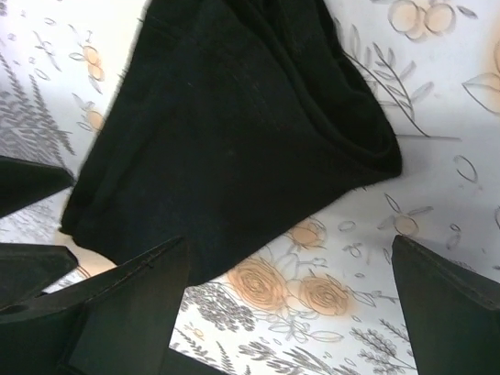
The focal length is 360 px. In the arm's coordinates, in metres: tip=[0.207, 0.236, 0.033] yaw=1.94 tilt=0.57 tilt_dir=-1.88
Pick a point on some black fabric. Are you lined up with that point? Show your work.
Black fabric: pixel (243, 124)
Spot straight below the gripper: (311, 220)
Error right in the image ≈ -0.021 m
Error up in the image ≈ 0.048 m
Image right, in the arm's axes = (cos(yaw), sin(yaw)) = (cos(1.94), sin(1.94)) = (-0.361, 0.933)
Image up, in the arm's axes = (-sin(yaw), cos(yaw)) = (-0.933, -0.361)
Move = error right × image right + error up × image up = -0.021 × (-0.361, 0.933) + 0.048 × (-0.933, -0.361) = (-0.037, -0.037) m
New position = tip + move = (0.207, 0.236) + (-0.037, -0.037) = (0.170, 0.199) m
Length of the move = √((-0.037)² + (-0.037)²) = 0.052 m
Lined up (within 0.02 m)? 0.052 ≥ 0.02, so no
